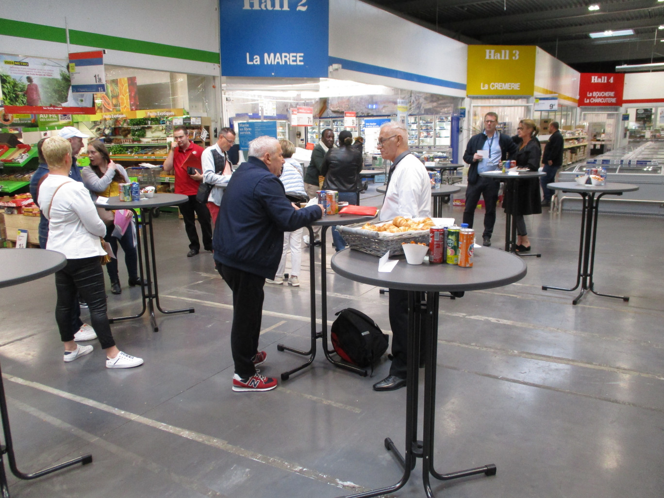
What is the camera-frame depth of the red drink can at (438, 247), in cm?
219.5
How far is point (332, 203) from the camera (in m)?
3.24
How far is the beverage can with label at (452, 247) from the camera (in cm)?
217.6
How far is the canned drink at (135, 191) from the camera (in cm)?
406.2
